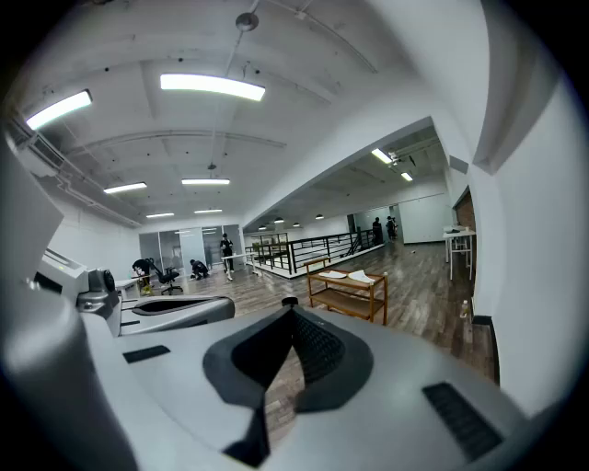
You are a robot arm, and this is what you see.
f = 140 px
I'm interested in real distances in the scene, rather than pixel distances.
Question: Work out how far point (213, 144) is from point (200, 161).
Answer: approximately 172.8 cm

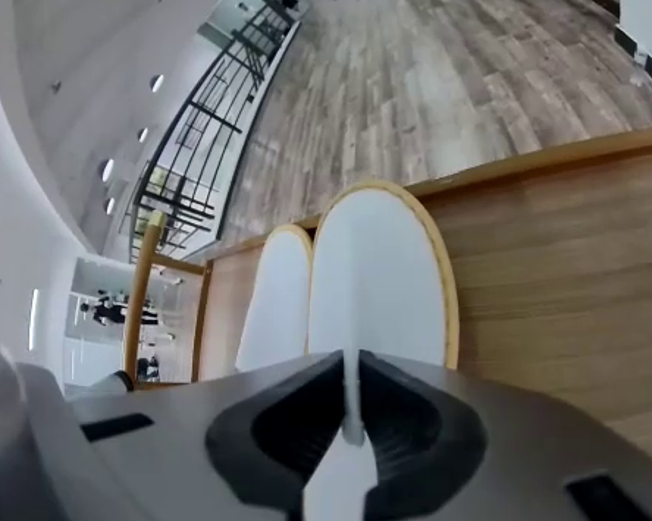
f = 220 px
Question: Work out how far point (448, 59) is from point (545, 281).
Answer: approximately 152.0 cm

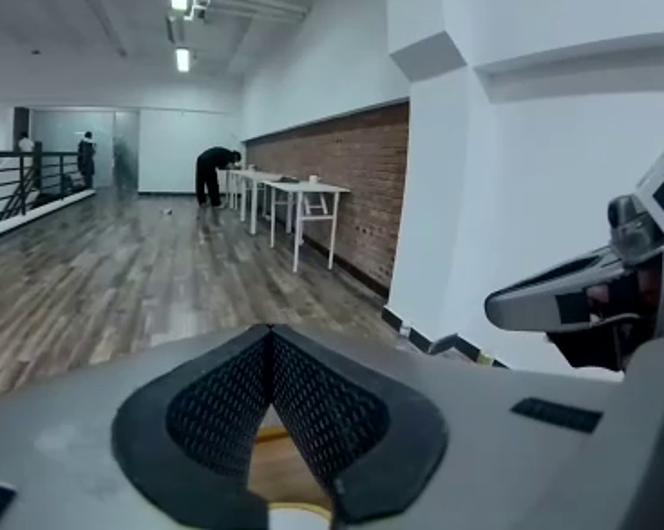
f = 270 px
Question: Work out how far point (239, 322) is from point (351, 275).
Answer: approximately 117.0 cm

